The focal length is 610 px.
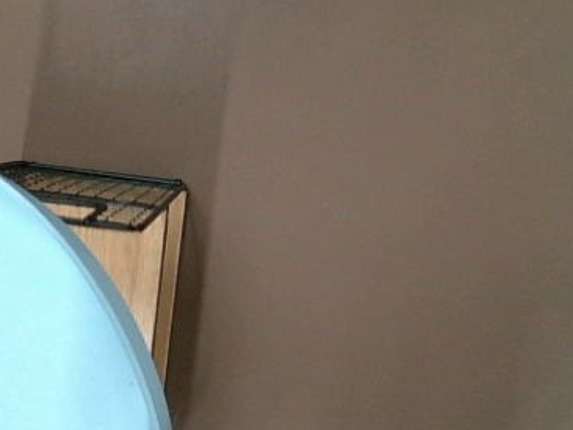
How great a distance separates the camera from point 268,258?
572 mm

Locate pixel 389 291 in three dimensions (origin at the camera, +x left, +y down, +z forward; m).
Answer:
(-0.095, 0.073, 0.586)

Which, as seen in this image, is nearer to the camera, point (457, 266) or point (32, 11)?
point (32, 11)

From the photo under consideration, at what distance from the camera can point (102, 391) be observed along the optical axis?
0.158 metres

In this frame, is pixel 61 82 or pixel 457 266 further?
pixel 457 266

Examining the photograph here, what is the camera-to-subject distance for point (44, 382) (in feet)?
0.528

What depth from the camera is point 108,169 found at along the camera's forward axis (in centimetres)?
54.6

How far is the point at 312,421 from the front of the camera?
59.5cm

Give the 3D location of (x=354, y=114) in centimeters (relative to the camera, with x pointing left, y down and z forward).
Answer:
(-5.9, -8.9, 55.8)

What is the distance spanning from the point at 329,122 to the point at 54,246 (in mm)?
424

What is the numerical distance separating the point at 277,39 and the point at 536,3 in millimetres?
222

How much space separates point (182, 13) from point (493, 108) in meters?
0.287

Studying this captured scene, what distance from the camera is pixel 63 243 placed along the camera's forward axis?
0.147m

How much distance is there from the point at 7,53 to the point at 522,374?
57.0 centimetres

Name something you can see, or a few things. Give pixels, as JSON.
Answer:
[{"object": "rack", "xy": [118, 230]}]

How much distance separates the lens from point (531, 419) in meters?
0.617

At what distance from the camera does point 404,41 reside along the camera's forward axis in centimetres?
55.2
